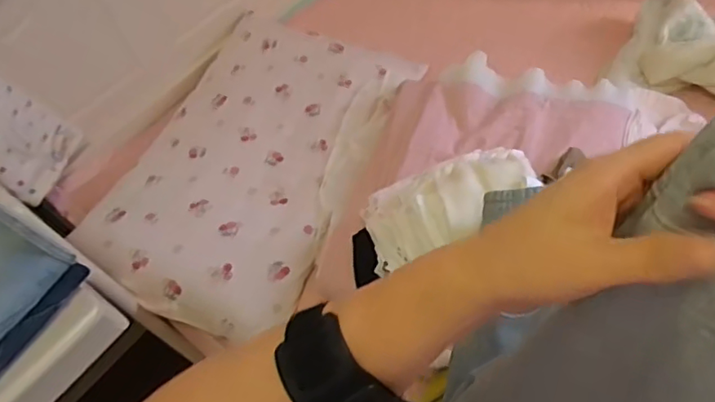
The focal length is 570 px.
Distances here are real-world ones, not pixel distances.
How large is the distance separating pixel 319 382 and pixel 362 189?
745 mm

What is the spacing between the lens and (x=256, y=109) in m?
1.172

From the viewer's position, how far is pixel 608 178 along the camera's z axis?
0.238 metres

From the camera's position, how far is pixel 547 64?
1.191 meters

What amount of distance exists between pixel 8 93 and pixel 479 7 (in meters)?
0.954

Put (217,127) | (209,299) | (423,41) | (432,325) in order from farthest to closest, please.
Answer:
(423,41) → (217,127) → (209,299) → (432,325)

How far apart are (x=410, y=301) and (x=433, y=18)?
3.832 feet

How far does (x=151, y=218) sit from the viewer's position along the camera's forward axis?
1069mm

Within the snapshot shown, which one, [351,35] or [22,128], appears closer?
[22,128]

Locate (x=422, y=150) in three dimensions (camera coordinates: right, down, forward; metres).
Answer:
(0.116, -0.089, 0.977)

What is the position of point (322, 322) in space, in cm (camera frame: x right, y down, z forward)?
(-1.5, 5.9, 28.7)

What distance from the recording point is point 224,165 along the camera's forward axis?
1.108 metres

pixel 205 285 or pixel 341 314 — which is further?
pixel 205 285

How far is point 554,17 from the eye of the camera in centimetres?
125.7

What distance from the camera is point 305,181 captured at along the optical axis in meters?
1.081

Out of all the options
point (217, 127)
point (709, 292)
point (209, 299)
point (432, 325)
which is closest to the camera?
point (709, 292)

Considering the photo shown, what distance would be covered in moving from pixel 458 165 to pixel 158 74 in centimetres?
72.4

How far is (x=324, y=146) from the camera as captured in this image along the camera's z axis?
1.121 meters

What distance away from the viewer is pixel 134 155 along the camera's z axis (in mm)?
1295

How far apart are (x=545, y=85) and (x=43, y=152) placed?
920mm

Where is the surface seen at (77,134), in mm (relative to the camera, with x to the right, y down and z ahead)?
(-527, -133, 1178)

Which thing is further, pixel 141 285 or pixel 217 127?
pixel 217 127

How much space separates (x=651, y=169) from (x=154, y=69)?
117.4cm
